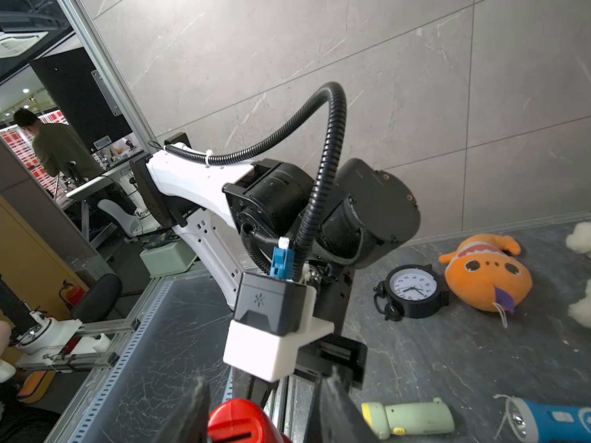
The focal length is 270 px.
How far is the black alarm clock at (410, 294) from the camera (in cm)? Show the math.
Physical size ≈ 10.8 cm
Edge pixels: (408, 265), (413, 318)
Apparent size = √((413 − 408)² + (318 − 265)²) = 53 px
Distance = focal length × physical size ÷ apparent size = 270 × 10.8 ÷ 53 = 55.0 cm
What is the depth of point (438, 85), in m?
0.544
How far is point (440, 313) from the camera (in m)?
0.519
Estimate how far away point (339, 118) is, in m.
0.151
